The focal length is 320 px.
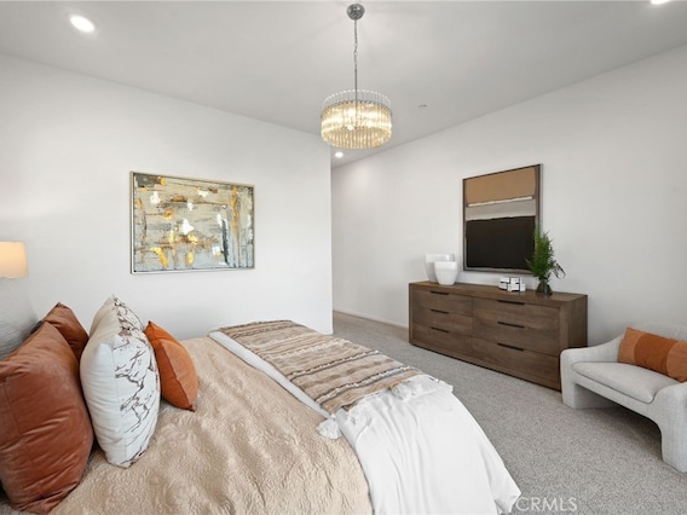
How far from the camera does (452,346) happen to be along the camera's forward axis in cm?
363

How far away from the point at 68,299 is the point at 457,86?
4.12 meters

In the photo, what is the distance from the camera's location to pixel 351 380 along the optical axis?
4.85 feet

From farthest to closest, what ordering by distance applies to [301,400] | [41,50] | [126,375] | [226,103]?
[226,103], [41,50], [301,400], [126,375]

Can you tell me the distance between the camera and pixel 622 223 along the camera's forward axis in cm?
286

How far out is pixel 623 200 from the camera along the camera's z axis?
2.85 metres

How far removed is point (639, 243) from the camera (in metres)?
2.77

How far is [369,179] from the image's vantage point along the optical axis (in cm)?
553

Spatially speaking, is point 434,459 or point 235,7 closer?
point 434,459

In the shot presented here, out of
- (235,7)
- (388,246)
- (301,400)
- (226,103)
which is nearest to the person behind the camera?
(301,400)

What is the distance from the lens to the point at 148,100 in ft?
10.3

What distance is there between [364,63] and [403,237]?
2.71 m

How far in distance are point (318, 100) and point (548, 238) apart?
2.85 meters

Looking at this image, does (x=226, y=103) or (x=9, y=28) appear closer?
(x=9, y=28)

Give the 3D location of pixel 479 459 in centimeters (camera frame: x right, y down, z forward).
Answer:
(55, 82, 128)

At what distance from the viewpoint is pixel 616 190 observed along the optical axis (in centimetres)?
289

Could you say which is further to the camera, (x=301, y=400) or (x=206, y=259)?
(x=206, y=259)

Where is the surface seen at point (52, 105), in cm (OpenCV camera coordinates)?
(-250, -130, 269)

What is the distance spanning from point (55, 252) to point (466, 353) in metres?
4.07

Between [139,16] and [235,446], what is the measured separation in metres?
2.73

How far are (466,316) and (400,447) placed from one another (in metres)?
2.61

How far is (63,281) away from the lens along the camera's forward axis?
2727 mm

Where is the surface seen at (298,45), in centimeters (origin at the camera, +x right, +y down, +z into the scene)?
(-36, -166, 246)
